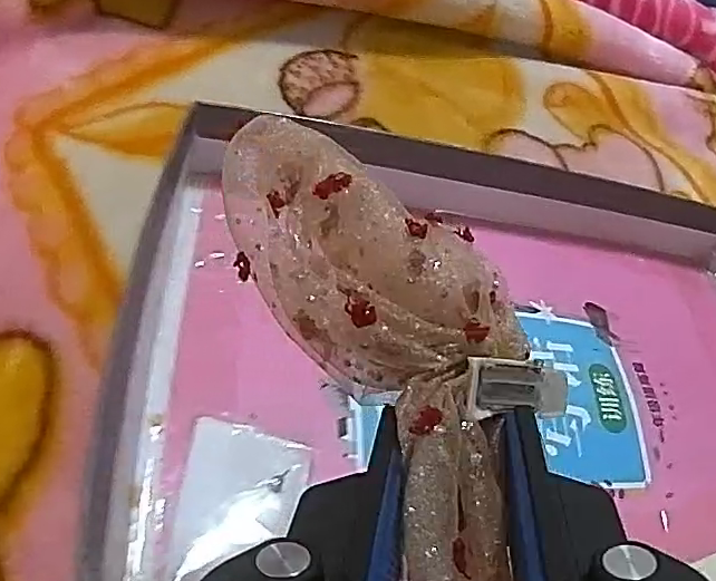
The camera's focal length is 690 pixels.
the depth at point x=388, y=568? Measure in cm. ~8.1cm
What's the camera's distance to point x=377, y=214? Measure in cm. ~11.9cm
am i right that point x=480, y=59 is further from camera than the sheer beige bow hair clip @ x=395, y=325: yes
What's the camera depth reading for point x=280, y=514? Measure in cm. ~21.0cm
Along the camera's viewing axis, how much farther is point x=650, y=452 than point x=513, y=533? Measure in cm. ~17.9cm
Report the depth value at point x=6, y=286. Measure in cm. ~25.1cm
